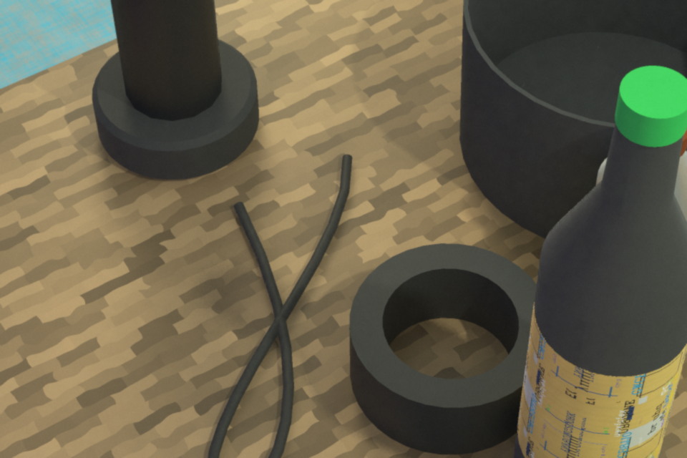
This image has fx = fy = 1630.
the point at (268, 240) camera depth	100.5 cm
the bottle at (614, 293) camera depth	72.3 cm
the point at (542, 59) camera depth	109.6 cm
the point at (537, 62) camera depth	109.5 cm
